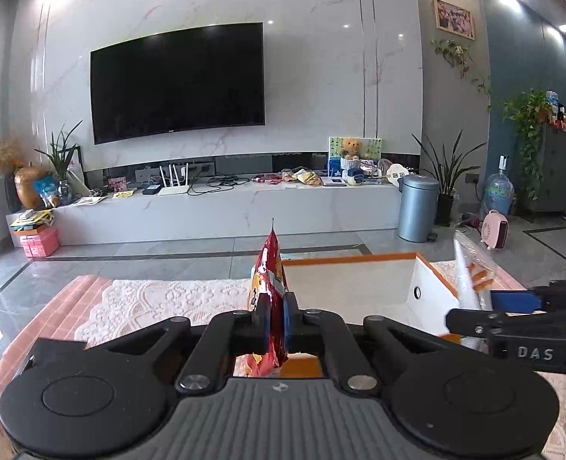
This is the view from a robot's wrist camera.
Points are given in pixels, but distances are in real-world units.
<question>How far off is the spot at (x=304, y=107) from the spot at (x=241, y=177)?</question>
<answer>2.1 ft</answer>
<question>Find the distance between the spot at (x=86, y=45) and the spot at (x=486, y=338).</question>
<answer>7.9 ft</answer>
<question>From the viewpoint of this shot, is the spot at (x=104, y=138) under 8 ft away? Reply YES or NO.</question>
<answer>YES</answer>
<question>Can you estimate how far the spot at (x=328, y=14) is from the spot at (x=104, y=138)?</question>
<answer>5.7 ft</answer>
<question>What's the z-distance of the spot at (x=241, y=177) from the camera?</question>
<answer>6.4 ft</answer>
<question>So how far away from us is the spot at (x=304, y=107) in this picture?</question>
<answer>5.8 ft</answer>
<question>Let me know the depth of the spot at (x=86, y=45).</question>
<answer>4.5 ft</answer>
